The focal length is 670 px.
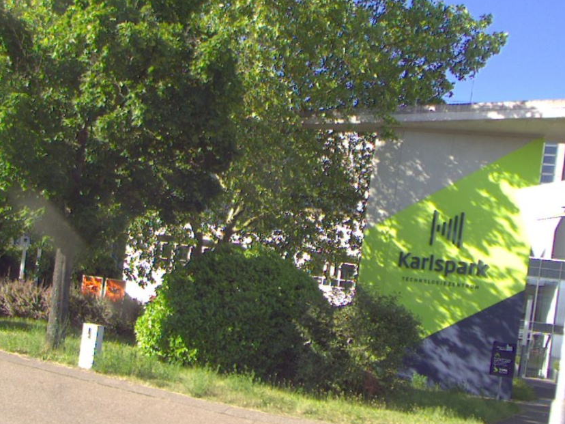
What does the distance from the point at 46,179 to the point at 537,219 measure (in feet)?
26.7

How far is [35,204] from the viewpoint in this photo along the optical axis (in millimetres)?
11811

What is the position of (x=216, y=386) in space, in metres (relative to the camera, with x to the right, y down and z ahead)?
(-1.07, 2.72, 10.69)

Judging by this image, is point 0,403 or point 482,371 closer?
point 0,403

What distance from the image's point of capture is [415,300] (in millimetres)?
21733

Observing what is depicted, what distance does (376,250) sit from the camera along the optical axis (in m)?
22.3

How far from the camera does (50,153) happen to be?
40.7 ft

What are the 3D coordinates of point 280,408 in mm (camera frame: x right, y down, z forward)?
(-21, 2892, 10142)

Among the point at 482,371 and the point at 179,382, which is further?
the point at 482,371

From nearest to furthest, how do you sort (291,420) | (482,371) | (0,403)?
(0,403), (291,420), (482,371)

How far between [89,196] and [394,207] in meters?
11.7

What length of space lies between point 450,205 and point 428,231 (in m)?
0.98

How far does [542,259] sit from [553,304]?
45.6m

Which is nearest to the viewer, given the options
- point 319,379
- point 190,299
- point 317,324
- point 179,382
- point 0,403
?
point 0,403

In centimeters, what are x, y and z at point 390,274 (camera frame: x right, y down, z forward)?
(339, 195, 2200)

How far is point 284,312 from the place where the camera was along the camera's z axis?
48.3 ft

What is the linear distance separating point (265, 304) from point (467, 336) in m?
9.28

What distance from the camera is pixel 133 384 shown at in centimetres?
1035

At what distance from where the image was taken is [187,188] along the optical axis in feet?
42.4

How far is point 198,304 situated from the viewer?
562 inches

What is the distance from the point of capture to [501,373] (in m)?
18.8

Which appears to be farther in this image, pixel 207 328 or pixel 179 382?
pixel 207 328

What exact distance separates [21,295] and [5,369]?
618 inches
